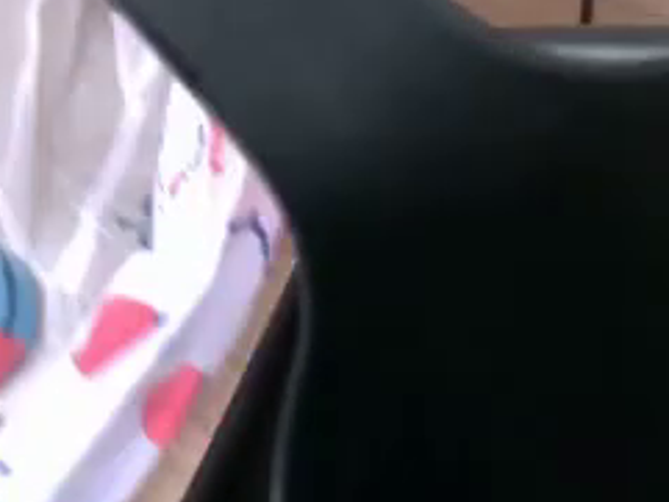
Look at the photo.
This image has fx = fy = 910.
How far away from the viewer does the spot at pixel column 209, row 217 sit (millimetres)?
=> about 285 millimetres
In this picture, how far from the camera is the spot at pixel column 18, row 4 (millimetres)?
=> about 376 millimetres
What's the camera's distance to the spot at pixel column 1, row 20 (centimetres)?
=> about 37.3 centimetres
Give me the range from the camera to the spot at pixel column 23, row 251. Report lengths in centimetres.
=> about 35.7 centimetres
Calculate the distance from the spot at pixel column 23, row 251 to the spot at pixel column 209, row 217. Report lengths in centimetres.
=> about 10.8 centimetres
